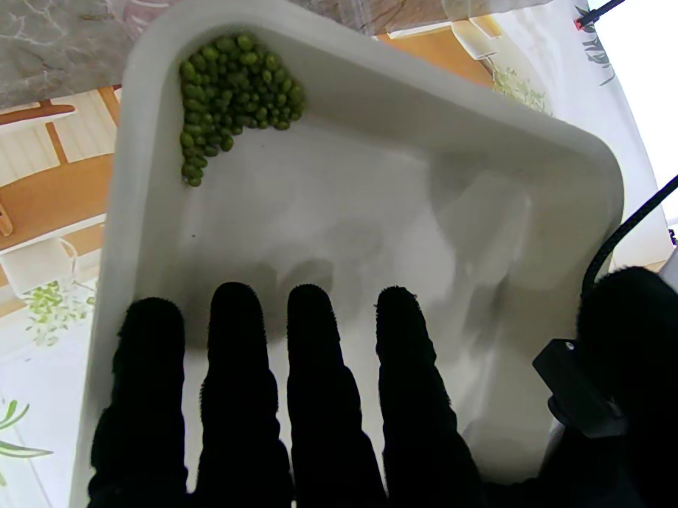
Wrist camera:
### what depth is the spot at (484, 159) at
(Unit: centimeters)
19.0 cm

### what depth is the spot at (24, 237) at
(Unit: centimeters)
32.5 cm

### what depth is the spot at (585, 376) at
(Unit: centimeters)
17.2 cm

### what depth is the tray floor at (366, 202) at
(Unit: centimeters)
18.1 cm

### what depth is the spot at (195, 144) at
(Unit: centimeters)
13.9 cm

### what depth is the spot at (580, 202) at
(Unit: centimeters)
19.6 cm

